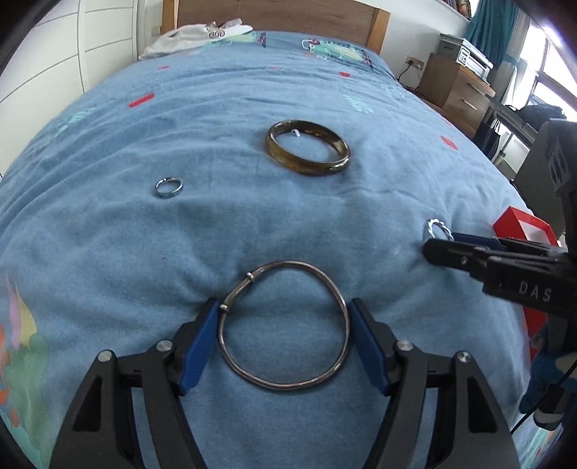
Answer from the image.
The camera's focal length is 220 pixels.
Query: What's the range from the camera to pixel (333, 288)? Answer in millimetres.
Result: 112 mm
Query: what is distance of pixel (269, 303) to the camera
Answer in millimetres.
Result: 106 mm
Query: Please tell me the depth of pixel (141, 205) as seen from the camera. Answer in millimetres.
Result: 123 mm
Query: Tell me the distance from the camera to pixel (148, 299). Answer in millimetres.
Result: 95 mm
Query: Estimate depth: pixel (182, 156). Answer in millimetres.
Result: 151 mm
Query: Please identify which of pixel (182, 110) and pixel (216, 321) is nearest the camera.
Result: Pixel (216, 321)
